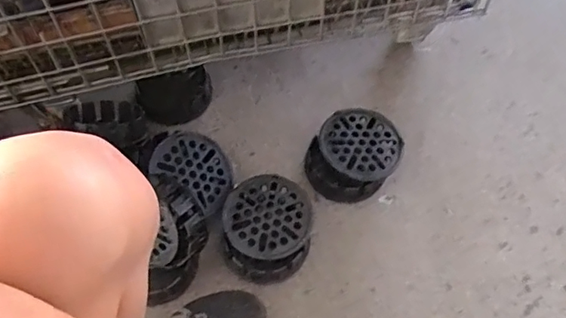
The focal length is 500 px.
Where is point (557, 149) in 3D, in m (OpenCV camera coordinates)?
(0.463, -0.016, 0.862)

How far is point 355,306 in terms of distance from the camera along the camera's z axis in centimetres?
73.9

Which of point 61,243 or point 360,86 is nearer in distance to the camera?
point 61,243

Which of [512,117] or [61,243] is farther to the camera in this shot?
[512,117]

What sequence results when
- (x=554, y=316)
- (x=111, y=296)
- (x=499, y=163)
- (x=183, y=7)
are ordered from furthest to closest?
(x=499, y=163) > (x=554, y=316) > (x=183, y=7) > (x=111, y=296)

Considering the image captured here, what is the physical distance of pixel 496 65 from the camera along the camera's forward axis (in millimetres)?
939

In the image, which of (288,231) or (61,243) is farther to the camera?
(288,231)

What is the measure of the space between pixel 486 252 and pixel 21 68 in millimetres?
743

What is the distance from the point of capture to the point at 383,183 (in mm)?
832

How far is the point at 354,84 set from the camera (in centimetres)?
91.7

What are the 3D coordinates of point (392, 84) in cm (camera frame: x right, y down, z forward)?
(20.0, -13.5, 92.3)

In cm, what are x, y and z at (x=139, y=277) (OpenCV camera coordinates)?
(-10.2, 8.5, 35.7)

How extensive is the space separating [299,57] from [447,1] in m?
0.29

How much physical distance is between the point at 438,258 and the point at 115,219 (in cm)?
60.8

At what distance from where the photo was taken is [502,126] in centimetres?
88.8

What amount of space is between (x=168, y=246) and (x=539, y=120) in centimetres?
66.4

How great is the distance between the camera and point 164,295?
0.72 m

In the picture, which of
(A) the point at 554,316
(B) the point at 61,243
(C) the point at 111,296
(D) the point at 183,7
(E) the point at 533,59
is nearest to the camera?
(B) the point at 61,243

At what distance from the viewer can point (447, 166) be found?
85.6cm

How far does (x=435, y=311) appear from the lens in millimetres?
740

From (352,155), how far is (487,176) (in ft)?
0.77

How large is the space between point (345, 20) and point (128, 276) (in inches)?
22.57

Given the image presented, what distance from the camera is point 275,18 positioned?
27.44 inches
